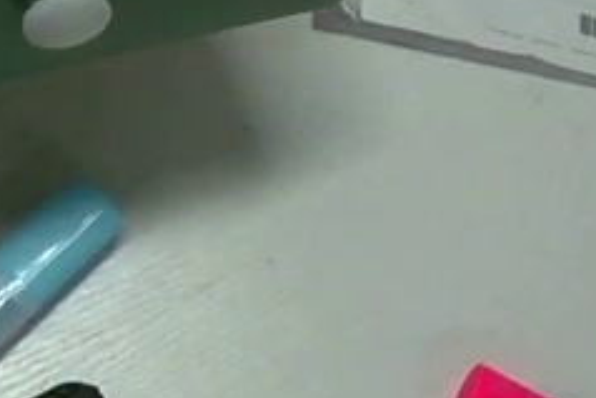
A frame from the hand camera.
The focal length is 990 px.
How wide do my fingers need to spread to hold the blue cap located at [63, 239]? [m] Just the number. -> 0.024
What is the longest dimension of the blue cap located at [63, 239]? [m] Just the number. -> 0.040
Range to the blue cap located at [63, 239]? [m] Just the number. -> 0.320
